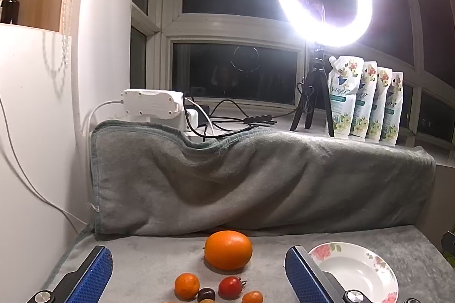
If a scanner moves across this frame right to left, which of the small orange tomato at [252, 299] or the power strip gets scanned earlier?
The small orange tomato.
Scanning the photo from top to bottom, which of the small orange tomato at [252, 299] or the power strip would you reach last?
The small orange tomato.
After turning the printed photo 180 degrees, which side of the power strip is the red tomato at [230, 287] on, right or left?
Left.
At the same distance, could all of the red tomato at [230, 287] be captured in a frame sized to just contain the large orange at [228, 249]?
Yes.
